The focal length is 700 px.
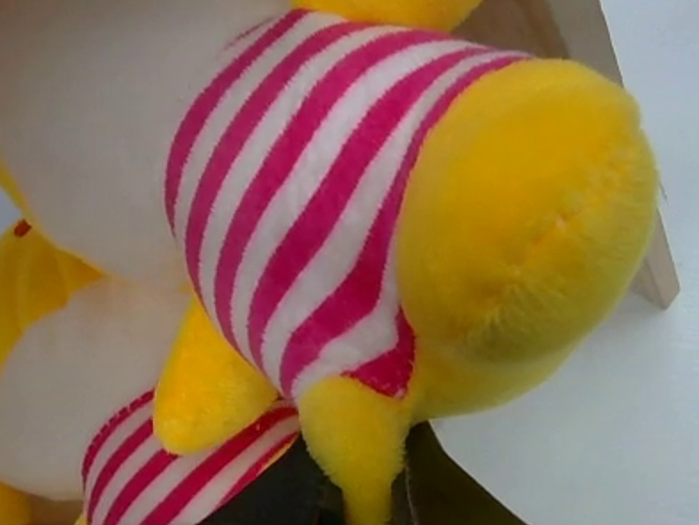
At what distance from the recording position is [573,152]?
9.7cm

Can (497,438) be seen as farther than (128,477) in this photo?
Yes

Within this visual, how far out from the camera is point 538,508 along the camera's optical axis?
0.40 meters

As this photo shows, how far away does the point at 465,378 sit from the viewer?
0.11 m

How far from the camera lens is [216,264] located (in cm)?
12.7

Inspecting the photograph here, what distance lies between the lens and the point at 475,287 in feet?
0.32

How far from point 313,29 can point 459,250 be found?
0.05 m

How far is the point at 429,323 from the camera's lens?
10.3 cm

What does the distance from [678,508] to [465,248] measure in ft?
1.13

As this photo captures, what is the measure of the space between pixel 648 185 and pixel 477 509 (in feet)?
0.17

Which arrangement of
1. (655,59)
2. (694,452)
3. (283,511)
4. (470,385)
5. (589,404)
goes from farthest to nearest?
1. (655,59)
2. (589,404)
3. (694,452)
4. (470,385)
5. (283,511)

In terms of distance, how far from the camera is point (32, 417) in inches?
8.17

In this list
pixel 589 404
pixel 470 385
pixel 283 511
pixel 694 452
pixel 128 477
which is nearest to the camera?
pixel 283 511

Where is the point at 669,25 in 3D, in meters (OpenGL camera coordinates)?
(0.204, 0.150, -0.448)

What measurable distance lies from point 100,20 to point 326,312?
0.226 ft

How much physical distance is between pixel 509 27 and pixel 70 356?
0.15 metres

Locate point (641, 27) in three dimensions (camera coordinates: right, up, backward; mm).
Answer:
(190, 152, -458)

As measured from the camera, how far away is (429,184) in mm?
101

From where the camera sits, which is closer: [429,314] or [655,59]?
[429,314]

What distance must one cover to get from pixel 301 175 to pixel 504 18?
0.08m

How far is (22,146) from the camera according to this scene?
0.14 metres

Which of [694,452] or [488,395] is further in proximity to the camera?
[694,452]

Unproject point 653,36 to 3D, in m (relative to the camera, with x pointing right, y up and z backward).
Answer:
(0.195, 0.144, -0.452)
